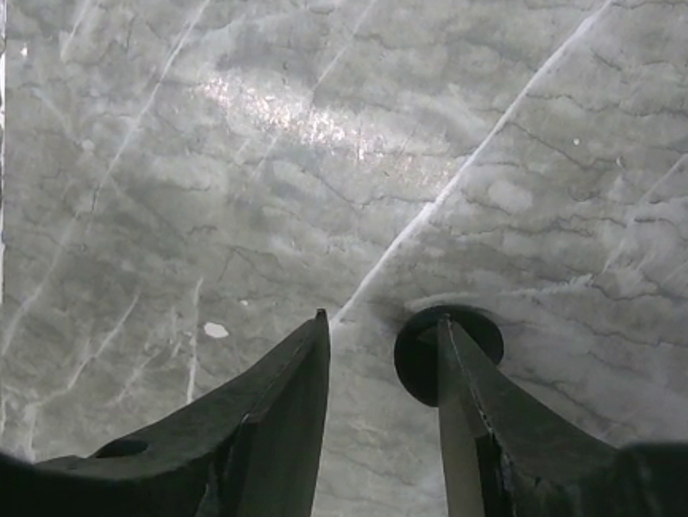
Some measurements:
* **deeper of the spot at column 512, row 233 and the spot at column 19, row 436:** the spot at column 19, row 436
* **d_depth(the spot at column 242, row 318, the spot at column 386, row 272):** 1.0 inches
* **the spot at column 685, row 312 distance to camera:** 5.2 inches
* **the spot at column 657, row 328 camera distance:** 5.4 inches
